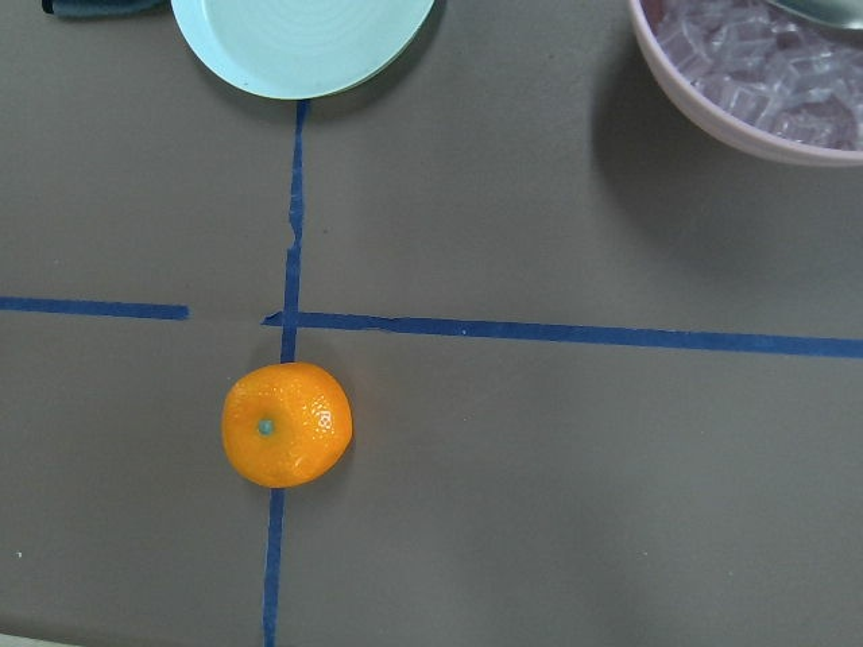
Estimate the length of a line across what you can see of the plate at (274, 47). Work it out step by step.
Physical span ~ 13.8 cm
Edges: (192, 49), (402, 49)
Apparent span = 402 - 192 = 210 px
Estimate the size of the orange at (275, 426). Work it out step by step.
Physical span ~ 7.2 cm
Edges: (223, 434), (349, 415)
Apparent span = sqrt((349 - 223)**2 + (434 - 415)**2) = 127 px
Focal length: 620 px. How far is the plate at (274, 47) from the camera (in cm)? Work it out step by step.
Distance = focal length * physical span / apparent span = 620 * 13.8 / 210 = 40.7 cm
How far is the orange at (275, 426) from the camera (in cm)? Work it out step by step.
Distance = focal length * physical span / apparent span = 620 * 7.2 / 127 = 35.1 cm
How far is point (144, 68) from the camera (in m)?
0.428
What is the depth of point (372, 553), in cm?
38.8
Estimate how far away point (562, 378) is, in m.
0.369
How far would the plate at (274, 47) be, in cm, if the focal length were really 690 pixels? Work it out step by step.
Distance = focal length * physical span / apparent span = 690 * 13.8 / 210 = 45.3 cm
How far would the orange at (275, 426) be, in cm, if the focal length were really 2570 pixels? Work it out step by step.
Distance = focal length * physical span / apparent span = 2570 * 7.2 / 127 = 145.7 cm
